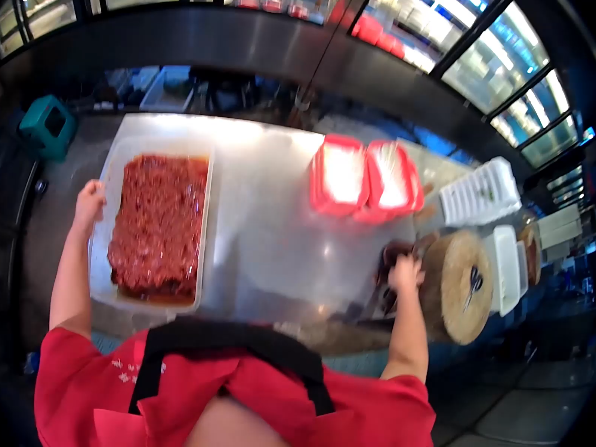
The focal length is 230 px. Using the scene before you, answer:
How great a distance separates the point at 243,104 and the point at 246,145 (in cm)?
85.8

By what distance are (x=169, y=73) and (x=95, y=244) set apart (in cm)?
181.8

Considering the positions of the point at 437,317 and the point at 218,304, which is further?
the point at 437,317

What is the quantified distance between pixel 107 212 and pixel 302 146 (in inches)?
22.45

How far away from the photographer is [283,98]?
1275 mm

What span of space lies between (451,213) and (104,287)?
3.740ft

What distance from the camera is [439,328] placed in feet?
2.084

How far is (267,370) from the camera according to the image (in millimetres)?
198

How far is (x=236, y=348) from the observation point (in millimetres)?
221

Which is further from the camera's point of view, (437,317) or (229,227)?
(437,317)

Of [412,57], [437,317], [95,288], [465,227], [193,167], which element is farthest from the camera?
[412,57]

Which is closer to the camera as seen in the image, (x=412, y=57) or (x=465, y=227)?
(x=465, y=227)

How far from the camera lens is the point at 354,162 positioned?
603 mm

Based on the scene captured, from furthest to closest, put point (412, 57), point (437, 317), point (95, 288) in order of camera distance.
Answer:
point (412, 57) → point (437, 317) → point (95, 288)

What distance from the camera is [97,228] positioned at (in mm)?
341

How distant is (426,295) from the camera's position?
2.025ft

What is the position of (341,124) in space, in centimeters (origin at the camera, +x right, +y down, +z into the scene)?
(36.0, -80.2, 173.4)

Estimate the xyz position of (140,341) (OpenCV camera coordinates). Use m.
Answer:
(-0.184, 0.143, 0.199)

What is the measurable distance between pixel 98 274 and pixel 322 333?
1.312m

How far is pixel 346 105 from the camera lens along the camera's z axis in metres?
1.602

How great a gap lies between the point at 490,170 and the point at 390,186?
1.507 feet

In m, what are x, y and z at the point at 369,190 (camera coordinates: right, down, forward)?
(0.183, -0.082, 0.565)

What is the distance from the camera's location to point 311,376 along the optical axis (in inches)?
8.48
